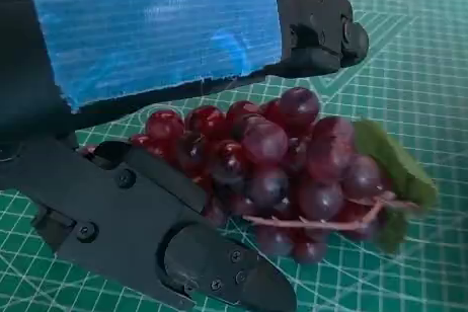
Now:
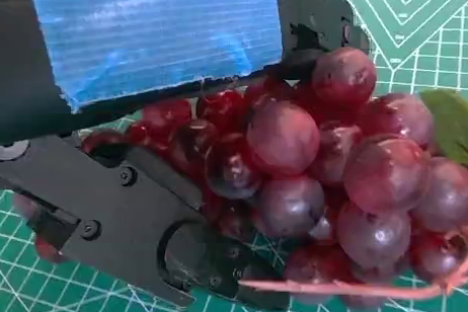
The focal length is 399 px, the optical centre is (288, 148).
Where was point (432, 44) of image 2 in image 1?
[350, 85]
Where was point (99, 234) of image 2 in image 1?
on the gripper
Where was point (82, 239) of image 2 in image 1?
on the gripper
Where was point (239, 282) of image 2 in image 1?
on the gripper
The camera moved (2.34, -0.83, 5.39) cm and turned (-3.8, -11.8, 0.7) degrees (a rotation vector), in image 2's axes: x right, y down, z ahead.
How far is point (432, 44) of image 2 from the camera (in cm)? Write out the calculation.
Same point in image 1: (350, 85)
Lens distortion: small
With the camera's turn undone = (350, 85) rotated by (3.8, 11.8, -0.7) degrees = (439, 52)
Shift in y = 52 - 44 = 8 px, too small to triangulate
Estimated depth: about 19.3 cm
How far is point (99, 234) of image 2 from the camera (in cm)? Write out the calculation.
Same point in image 1: it moves with the camera, so can't triangulate
Estimated depth: about 7.9 cm
